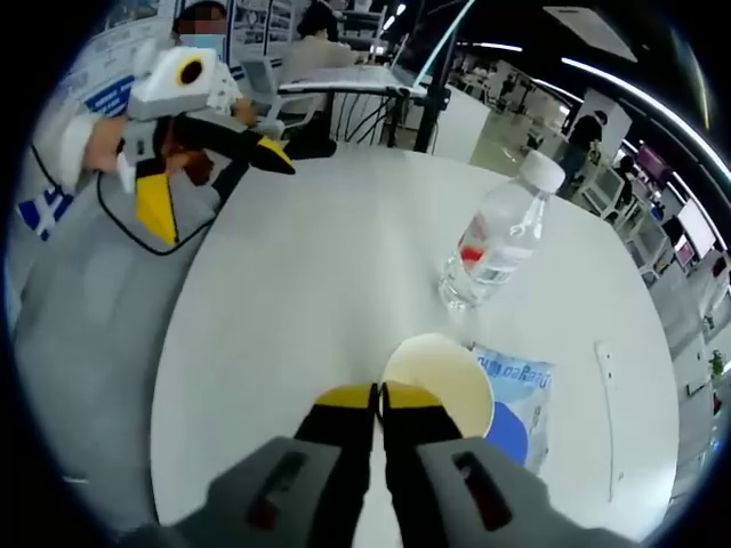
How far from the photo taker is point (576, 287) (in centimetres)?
31.4

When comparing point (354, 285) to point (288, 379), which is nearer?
point (288, 379)

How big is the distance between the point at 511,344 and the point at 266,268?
28.4 centimetres

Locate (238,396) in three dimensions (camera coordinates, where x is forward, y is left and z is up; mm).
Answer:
(162, 117, -102)

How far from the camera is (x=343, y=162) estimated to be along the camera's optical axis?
0.39 m

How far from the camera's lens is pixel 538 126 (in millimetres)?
2839

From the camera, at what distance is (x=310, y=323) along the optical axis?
215mm

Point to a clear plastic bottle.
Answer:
(496, 247)

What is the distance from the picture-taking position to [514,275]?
0.976 feet

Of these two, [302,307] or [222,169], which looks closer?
[302,307]

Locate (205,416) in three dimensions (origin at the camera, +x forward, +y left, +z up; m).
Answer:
(0.142, 0.148, -0.121)

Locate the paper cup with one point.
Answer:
(439, 376)

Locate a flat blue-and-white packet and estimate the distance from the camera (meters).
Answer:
[516,402], 0.181 meters

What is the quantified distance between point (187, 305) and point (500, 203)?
309 mm

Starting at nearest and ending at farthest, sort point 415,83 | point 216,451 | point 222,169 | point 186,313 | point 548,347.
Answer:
point 216,451
point 186,313
point 548,347
point 415,83
point 222,169

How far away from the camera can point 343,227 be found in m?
0.29

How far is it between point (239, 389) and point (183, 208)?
23.1 cm

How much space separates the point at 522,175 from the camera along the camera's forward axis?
13.9 centimetres

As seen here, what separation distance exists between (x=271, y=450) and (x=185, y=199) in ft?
1.03

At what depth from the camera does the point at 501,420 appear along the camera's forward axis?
0.552 feet
